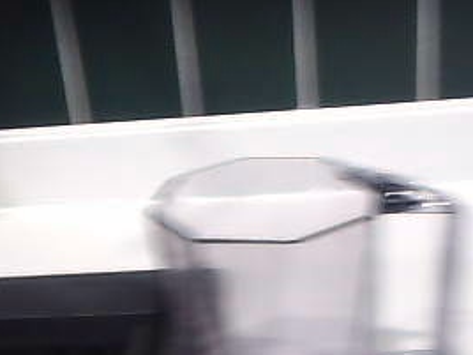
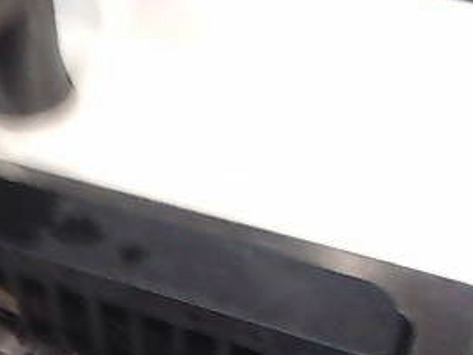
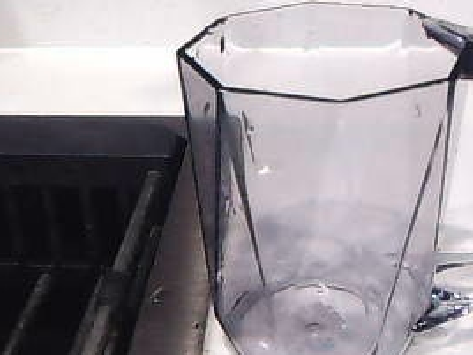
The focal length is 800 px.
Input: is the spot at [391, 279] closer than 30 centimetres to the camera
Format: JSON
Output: {"estimate": true}
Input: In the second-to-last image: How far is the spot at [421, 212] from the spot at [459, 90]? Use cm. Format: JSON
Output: {"estimate_cm": 7}
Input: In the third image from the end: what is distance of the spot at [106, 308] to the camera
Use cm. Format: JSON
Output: {"estimate_cm": 40}
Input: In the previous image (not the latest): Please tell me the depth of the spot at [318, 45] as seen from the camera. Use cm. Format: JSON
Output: {"estimate_cm": 41}
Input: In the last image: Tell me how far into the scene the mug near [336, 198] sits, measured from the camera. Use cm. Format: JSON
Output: {"estimate_cm": 21}
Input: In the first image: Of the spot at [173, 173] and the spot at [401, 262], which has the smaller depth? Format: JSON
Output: {"estimate": "spot at [401, 262]"}
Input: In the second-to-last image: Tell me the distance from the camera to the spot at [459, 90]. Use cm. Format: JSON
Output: {"estimate_cm": 40}
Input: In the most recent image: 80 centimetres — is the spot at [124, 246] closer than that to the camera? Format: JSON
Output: {"estimate": true}
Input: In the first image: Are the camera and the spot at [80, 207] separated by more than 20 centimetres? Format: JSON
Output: {"estimate": true}
